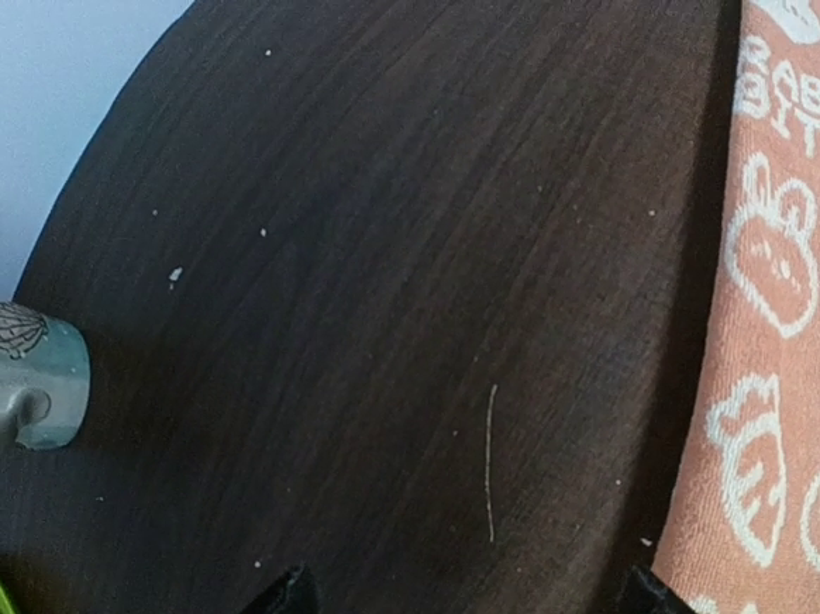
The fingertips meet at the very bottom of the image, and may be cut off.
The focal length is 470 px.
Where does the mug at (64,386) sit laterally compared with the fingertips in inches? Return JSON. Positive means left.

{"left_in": 8.3}

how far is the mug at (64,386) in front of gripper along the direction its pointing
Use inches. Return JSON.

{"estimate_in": 3.8}

